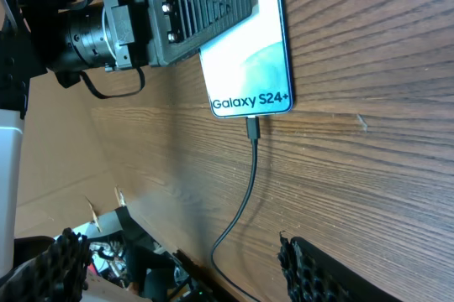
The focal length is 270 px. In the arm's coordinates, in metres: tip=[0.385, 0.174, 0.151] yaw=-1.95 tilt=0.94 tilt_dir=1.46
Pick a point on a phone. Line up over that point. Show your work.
Phone: pixel (245, 55)
Where the gripper would land: (394, 114)
Error right in the picture ≈ -0.117 m
Error up in the picture ≈ 0.010 m
Picture right, in the arm's axes = (cos(yaw), sin(yaw)) = (cos(-1.95), sin(-1.95)) = (-0.370, -0.929)
Picture up, in the arm's axes = (-sin(yaw), cos(yaw)) = (0.929, -0.370)
Move = error right × picture right + error up × picture up = -0.117 × (-0.370, -0.929) + 0.010 × (0.929, -0.370) = (0.053, 0.105) m
Target = tip + move = (0.385, 0.174) + (0.053, 0.105) = (0.438, 0.279) m
Distance to move = √(0.053² + 0.105²) = 0.118 m
Lined up already (within 0.02 m)? 0.118 ≥ 0.02, so no
